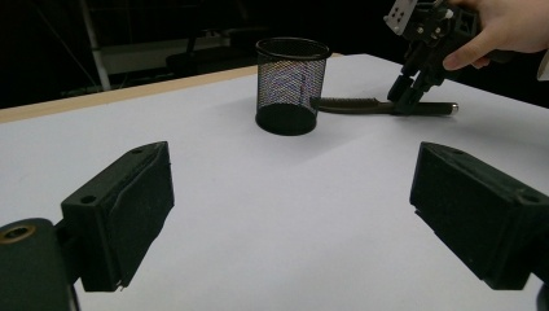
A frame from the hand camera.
Would you say the cup at (291, 57) is wider than 5.1 centimeters?
A) Yes B) No
=> A
Estimate how far from the lens the cup at (291, 57) is.
A) 30 centimeters B) 59 centimeters C) 117 centimeters
=> A
Give me a length estimate for the cup at (291, 57).
A) 13 centimeters B) 7 centimeters
=> A
